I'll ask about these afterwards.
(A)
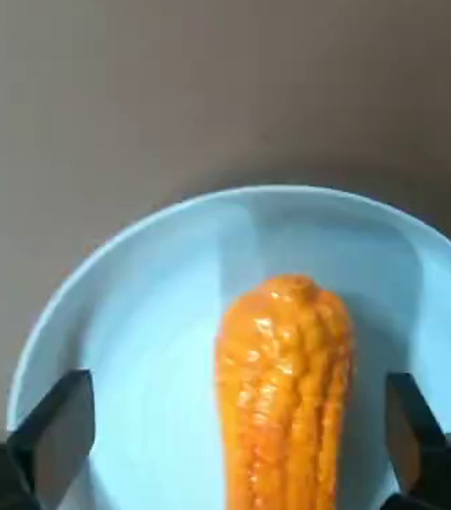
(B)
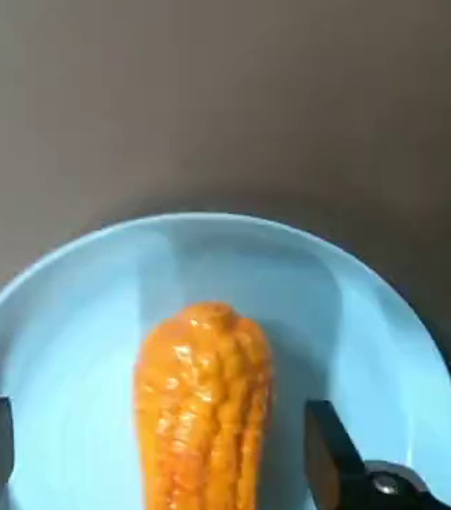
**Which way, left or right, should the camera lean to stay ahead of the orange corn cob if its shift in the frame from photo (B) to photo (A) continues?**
right

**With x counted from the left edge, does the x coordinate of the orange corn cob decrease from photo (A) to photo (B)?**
yes

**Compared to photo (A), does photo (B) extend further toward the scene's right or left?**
right

